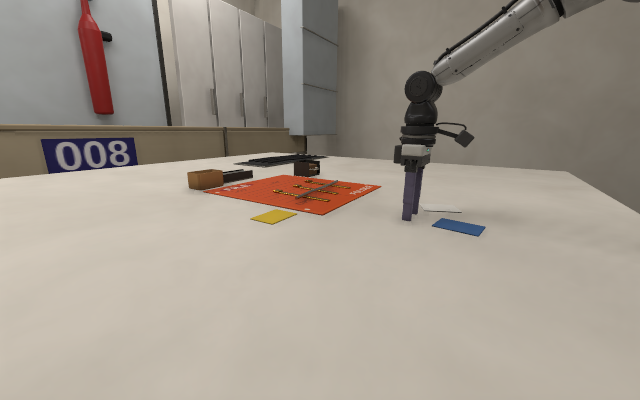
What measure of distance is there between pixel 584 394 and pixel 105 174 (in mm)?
1366

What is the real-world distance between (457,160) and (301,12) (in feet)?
7.023

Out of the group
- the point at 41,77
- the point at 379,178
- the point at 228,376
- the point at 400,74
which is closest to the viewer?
the point at 228,376

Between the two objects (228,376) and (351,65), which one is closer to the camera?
(228,376)

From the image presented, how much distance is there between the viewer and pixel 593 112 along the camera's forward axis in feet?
7.524

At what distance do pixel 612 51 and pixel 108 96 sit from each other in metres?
3.891

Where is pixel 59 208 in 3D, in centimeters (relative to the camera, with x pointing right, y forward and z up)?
(-58.5, 61.6, -1.9)

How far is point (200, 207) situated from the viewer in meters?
0.632

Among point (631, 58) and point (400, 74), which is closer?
point (631, 58)

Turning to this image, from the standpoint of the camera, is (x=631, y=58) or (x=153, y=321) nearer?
(x=153, y=321)

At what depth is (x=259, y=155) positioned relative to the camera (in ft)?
6.162

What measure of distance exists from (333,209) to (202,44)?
275.7 centimetres

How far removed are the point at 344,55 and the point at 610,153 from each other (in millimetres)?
2728

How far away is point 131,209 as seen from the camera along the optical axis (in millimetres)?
613

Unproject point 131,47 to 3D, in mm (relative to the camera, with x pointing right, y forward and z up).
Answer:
(-1499, 2182, 1213)

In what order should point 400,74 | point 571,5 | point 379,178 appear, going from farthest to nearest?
point 400,74 → point 379,178 → point 571,5

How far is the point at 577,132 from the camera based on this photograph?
7.777ft

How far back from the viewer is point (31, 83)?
174.8 cm

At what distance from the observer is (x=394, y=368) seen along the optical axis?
20.9cm

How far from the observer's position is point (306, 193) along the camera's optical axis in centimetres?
70.9

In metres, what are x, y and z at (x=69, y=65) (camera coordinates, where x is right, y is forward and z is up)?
(-1.723, 1.888, 0.925)

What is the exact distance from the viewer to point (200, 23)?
2572 millimetres

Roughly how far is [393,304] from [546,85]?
3.072 m
